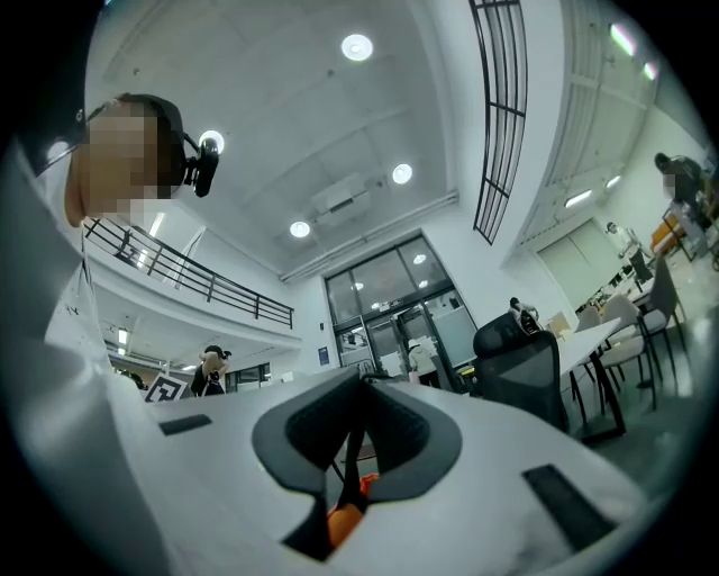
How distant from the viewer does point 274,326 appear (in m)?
4.146

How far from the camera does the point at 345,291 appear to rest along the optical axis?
525.1cm

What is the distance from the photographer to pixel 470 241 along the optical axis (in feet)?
12.877

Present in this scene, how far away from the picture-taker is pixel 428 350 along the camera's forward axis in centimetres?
362.8

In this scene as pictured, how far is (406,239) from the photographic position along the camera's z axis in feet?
16.438

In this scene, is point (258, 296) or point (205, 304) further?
point (258, 296)

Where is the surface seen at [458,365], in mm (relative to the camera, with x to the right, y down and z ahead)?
(2192, 1786, 3248)

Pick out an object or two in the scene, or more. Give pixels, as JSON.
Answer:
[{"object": "black strap", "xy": [352, 443]}]

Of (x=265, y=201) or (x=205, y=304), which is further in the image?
(x=265, y=201)

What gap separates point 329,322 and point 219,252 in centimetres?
359.0

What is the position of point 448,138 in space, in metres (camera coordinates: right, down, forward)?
(2.047, -3.361, 2.929)

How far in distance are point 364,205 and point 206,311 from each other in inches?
175.68

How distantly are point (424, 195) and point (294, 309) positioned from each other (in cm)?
576.1

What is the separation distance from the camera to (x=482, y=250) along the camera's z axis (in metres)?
3.696

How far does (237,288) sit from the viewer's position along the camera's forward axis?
371.9cm

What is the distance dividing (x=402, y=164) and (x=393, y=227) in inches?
70.98

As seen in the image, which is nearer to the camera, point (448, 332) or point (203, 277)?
point (203, 277)

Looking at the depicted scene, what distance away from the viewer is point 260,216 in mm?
4530
